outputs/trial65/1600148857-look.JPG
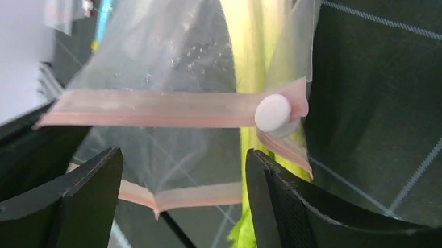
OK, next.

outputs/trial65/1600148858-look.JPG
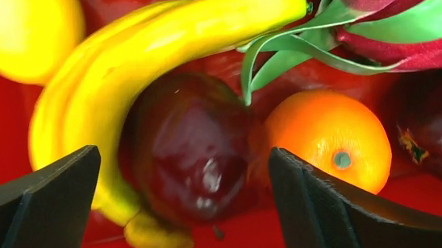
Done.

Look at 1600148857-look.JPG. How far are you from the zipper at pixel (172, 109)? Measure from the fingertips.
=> It measures 2.8 centimetres.
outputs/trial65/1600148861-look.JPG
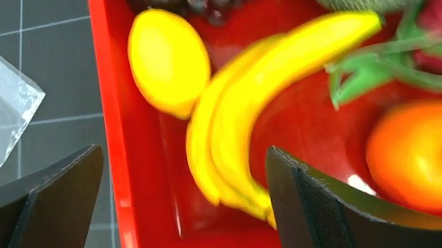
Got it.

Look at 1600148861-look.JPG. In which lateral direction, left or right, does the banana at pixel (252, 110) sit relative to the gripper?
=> Right, as far as I can tell.
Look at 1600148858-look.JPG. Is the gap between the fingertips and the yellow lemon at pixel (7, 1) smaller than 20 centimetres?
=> yep
